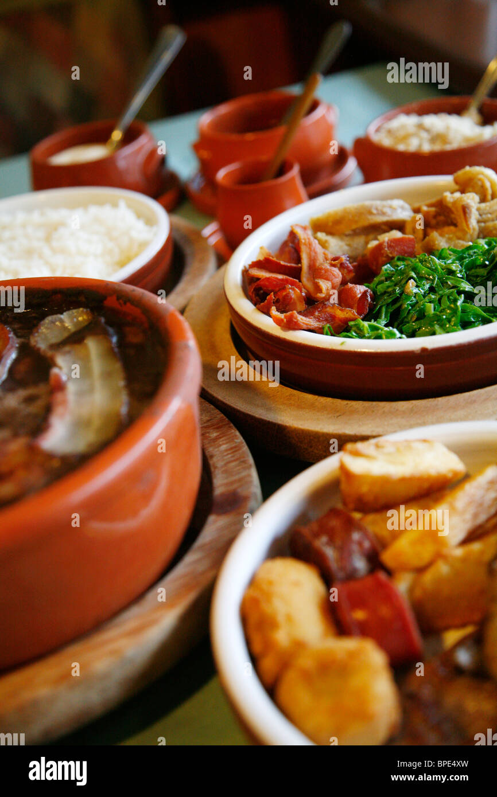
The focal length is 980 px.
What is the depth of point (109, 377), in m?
0.449
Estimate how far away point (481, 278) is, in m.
0.546
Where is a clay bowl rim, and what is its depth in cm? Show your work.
Location: (251, 100)
Edge pixels: (200, 124), (335, 105)
Size in pixels = sqrt((335 - 200)^2 + (124 - 105)^2) = 136 px
True size: about 10.4 cm
Distance from the camera = focal length * true size / size in pixels = 980 * 10.4 / 136 = 74.9 cm
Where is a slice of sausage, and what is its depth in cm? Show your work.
Location: (379, 616)
Edge pixels: (341, 582), (420, 655)
Size in pixels = sqrt((420 - 341)^2 + (655 - 582)^2) = 108 px
True size: about 4.6 cm
Distance from the camera = focal length * true size / size in pixels = 980 * 4.6 / 108 = 41.7 cm
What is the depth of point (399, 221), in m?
0.585
